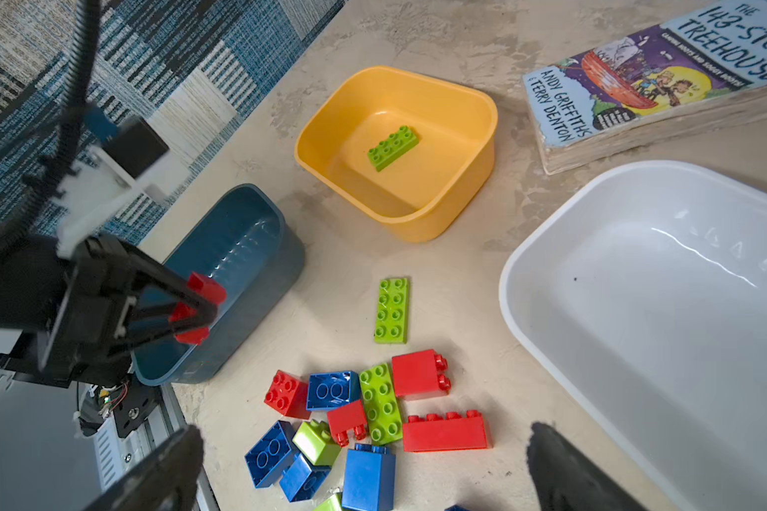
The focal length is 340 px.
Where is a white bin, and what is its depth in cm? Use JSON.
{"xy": [668, 300], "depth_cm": 25.8}
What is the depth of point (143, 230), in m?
0.730
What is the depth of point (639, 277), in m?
0.271
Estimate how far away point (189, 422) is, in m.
0.415
